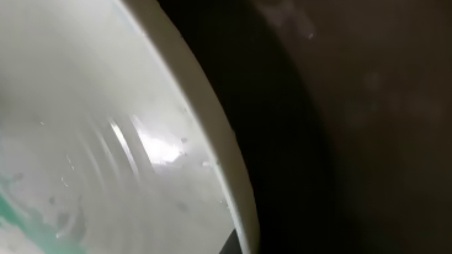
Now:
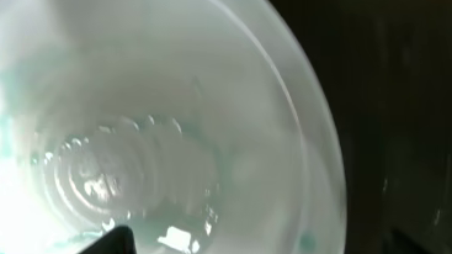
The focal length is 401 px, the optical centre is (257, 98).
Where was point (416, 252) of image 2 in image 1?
on the gripper
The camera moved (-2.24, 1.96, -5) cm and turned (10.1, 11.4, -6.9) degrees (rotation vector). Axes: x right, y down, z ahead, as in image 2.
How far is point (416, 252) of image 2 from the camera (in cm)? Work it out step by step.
In image 1: it moves with the camera, so can't triangulate
Estimated depth ≈ 7.7 cm
